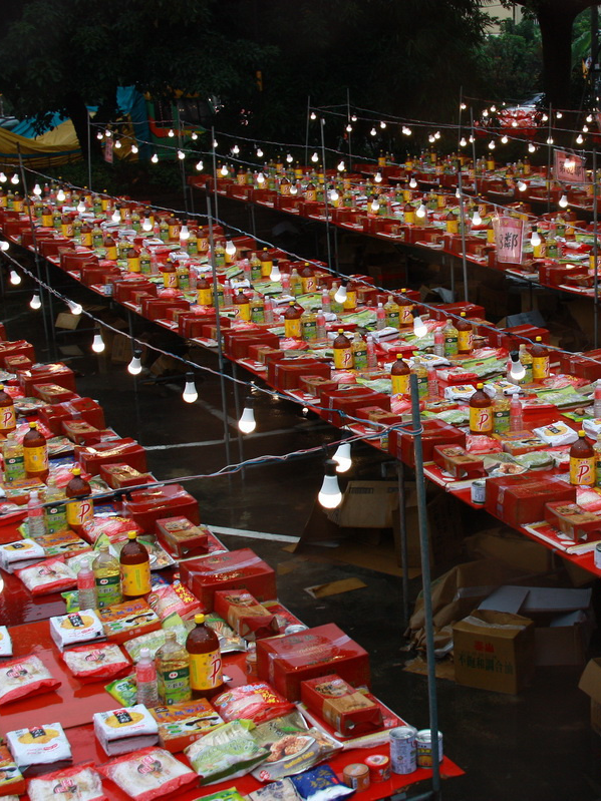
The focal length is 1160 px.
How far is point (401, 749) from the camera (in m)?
5.293
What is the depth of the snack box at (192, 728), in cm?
557.0
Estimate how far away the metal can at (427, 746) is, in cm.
541.0
